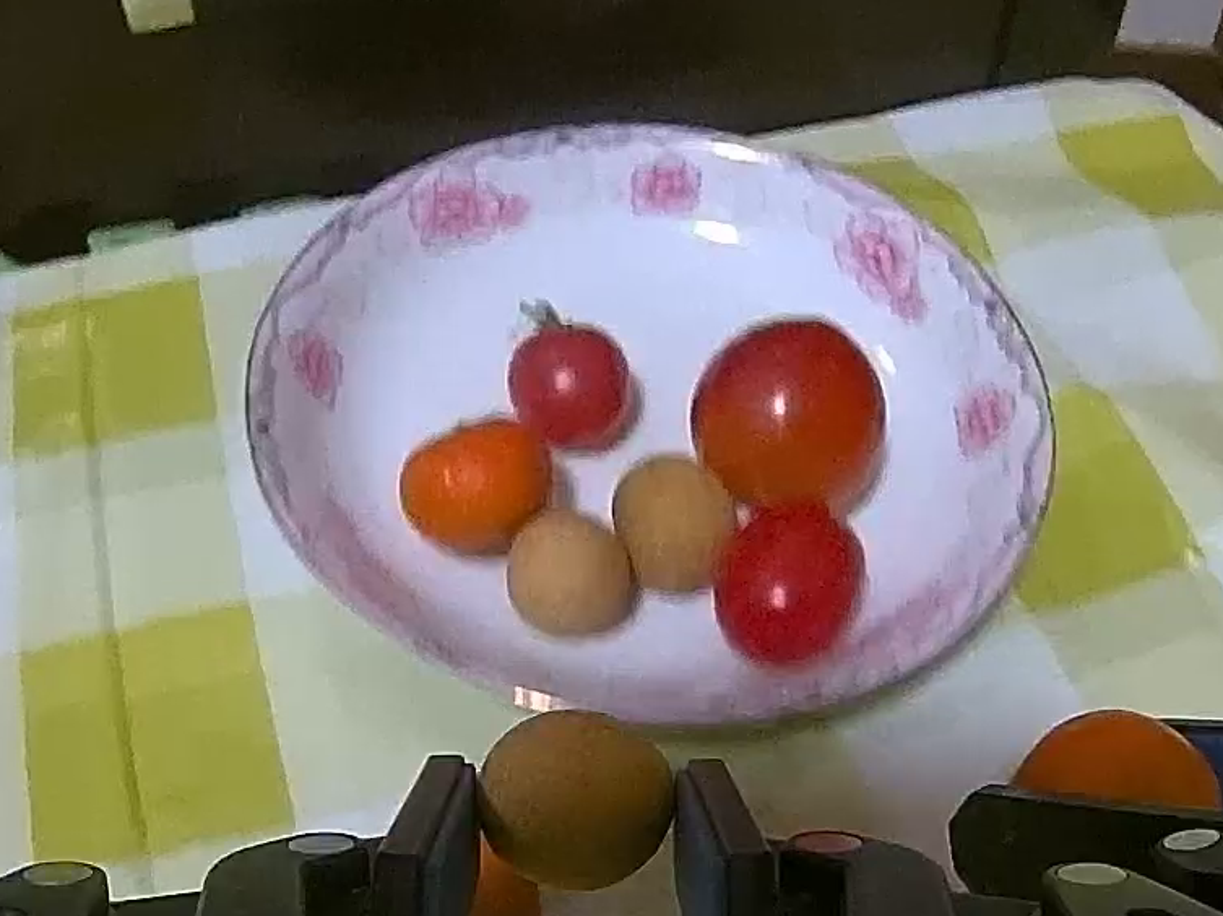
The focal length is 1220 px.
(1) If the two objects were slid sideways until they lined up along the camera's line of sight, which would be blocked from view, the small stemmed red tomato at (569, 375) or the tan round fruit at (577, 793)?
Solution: the small stemmed red tomato
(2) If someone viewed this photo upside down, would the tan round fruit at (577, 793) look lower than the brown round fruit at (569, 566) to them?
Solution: no
